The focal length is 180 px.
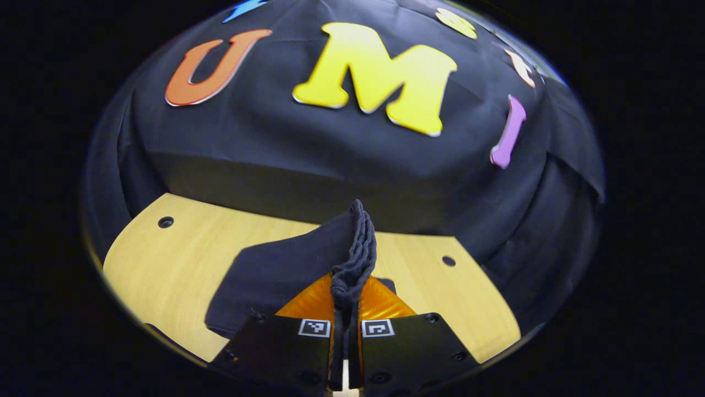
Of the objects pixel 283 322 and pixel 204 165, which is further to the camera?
pixel 204 165

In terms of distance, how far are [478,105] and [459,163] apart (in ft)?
0.658

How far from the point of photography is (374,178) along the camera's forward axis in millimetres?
381

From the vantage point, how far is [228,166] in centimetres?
33.0

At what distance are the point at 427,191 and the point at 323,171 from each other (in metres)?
0.257

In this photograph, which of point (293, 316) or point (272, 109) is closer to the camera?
point (293, 316)

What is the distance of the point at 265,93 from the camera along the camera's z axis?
0.863ft

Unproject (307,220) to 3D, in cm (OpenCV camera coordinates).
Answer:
(-11.0, 5.8, 43.8)

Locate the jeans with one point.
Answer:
(275,275)

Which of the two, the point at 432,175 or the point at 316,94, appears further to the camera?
the point at 432,175

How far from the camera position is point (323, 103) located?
11.41 inches

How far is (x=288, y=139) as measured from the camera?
31.9 cm

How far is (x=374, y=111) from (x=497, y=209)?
55.5cm

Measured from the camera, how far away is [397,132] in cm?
33.1

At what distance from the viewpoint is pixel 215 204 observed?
1.262 ft

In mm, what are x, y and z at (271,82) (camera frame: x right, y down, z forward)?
(-161, -272, 252)

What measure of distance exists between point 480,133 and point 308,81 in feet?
1.426

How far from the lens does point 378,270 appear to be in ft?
1.125
